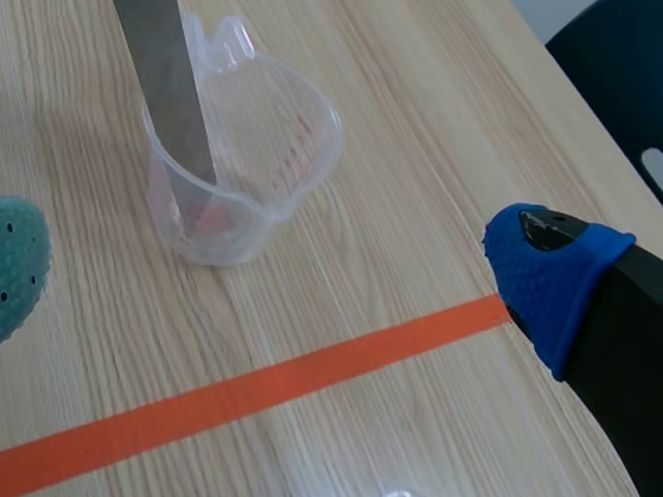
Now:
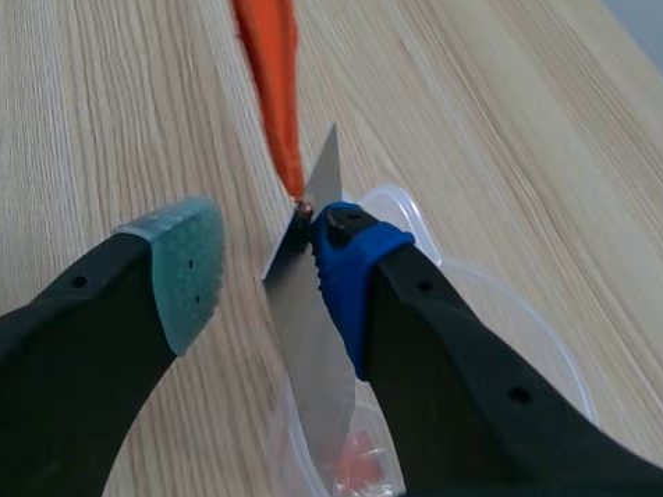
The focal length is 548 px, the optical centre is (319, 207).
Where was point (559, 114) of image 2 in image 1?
[406, 14]
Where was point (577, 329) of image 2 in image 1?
[396, 152]
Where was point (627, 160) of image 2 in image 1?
[459, 49]
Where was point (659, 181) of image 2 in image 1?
[484, 64]
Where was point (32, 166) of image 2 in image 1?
out of view
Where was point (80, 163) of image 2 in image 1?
[13, 26]
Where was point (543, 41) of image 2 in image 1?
out of view
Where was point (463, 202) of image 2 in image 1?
[315, 67]
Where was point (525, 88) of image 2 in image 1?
out of view
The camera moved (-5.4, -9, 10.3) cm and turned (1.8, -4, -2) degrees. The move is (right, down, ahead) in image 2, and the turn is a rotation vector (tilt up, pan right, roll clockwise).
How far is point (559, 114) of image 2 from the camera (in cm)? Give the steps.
Same point in image 1: (406, 14)
Lens distortion: small
Corrected for the turn = (406, 14) rotated by (-1.8, 4, 2) degrees = (451, 34)
Parallax in x = 451 − 559 = -108 px
Pixels from centre = 451 − 319 = 132 px
Depth = (focal length × move right − pixels from centre × move ahead) ÷ parallax = (548 × (-5.4) − 132 × 10.3) ÷ (-108) = (-2959.2 − 1359.6) ÷ (-108) = -4318.8 ÷ (-108) = 40.0 cm
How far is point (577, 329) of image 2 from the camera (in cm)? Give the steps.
Same point in image 1: (396, 152)
Lens distortion: small
Corrected for the turn = (396, 152) rotated by (-1.8, 4, 2) degrees = (437, 172)
Parallax in y = 172 − 329 = -157 px
Pixels from centre = 172 − 207 = -35 px
Depth = (focal length × move down − pixels from centre × move ahead) ÷ parallax = (548 × (-9) − (-35) × 10.3) ÷ (-157) = (-4932 − (-360.5)) ÷ (-157) = -4571.5 ÷ (-157) = 29.1 cm
